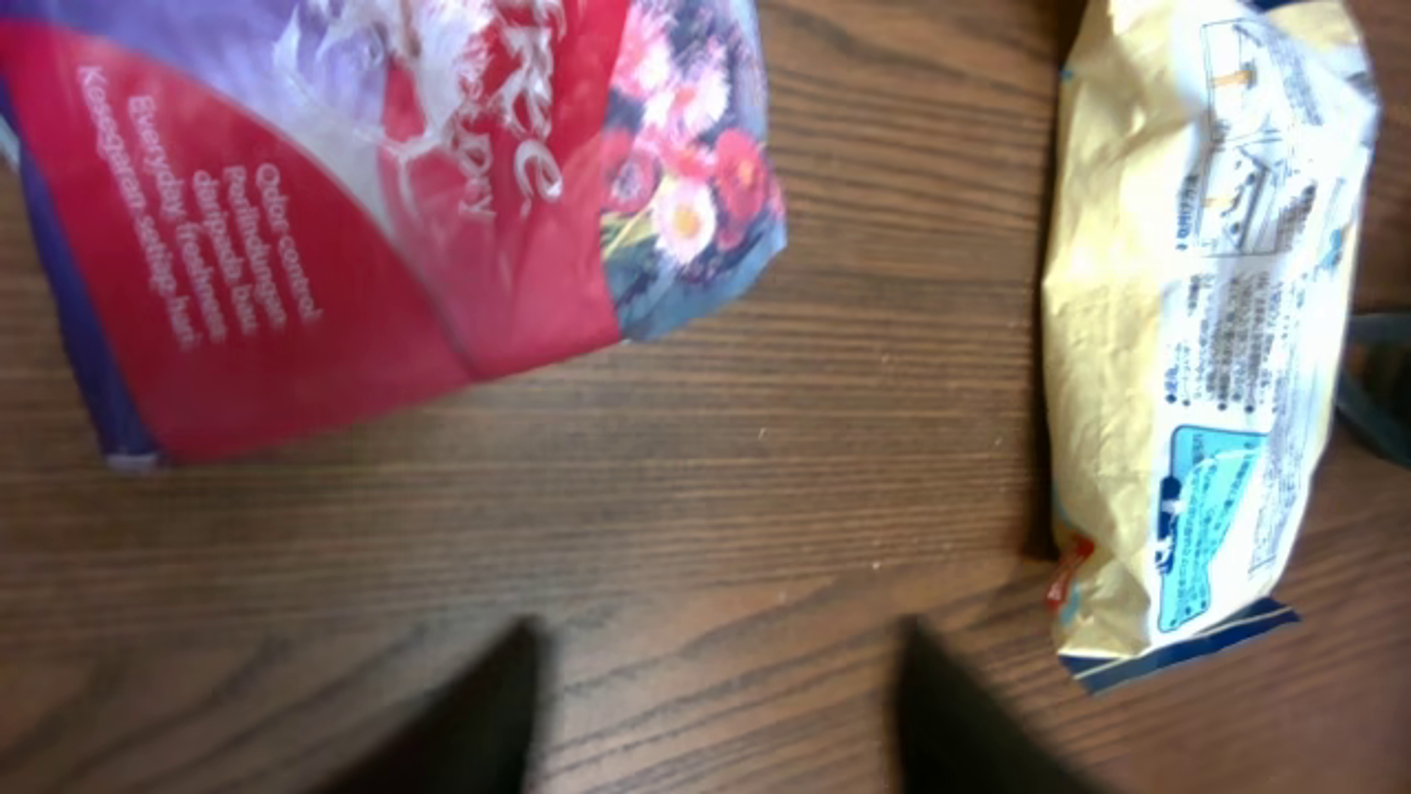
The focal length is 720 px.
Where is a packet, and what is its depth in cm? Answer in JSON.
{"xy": [1218, 113], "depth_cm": 18.9}
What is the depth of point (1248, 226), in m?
0.198
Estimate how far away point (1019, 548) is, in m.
0.241
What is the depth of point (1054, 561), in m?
0.247
